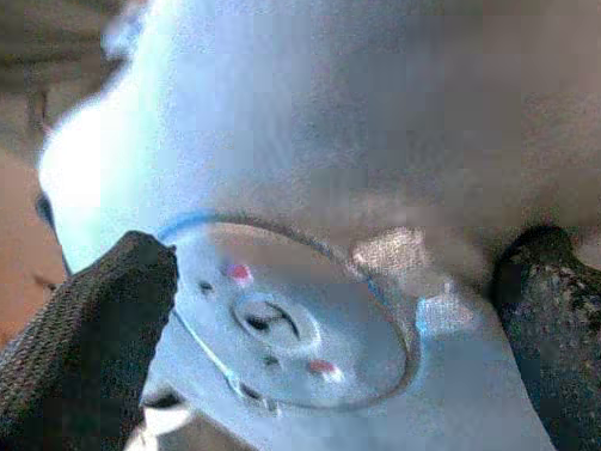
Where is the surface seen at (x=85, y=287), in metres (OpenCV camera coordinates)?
(-0.033, 0.010, 0.074)

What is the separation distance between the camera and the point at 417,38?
71 millimetres

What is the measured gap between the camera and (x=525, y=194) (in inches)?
3.43

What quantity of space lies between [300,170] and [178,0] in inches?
1.39

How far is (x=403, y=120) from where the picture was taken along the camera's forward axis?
79 millimetres

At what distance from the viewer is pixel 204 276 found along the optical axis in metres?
0.116

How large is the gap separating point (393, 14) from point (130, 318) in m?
0.062

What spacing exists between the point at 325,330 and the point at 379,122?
0.051m

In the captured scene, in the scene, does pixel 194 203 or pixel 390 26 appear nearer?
pixel 390 26

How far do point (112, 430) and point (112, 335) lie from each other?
0.046 feet

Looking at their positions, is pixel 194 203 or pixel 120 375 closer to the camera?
pixel 120 375

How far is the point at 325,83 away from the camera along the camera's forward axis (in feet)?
0.253

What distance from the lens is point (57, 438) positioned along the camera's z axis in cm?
6.1

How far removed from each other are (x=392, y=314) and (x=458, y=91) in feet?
0.149

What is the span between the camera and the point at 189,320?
135 mm

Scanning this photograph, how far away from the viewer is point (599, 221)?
93mm

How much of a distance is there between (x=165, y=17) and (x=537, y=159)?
2.73 inches

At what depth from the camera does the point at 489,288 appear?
0.303ft

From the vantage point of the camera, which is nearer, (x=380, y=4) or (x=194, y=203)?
(x=380, y=4)

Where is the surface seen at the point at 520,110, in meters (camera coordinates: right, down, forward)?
(0.036, -0.019, 0.079)

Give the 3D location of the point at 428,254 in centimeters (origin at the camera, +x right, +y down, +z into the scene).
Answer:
(2.3, 0.5, 9.0)
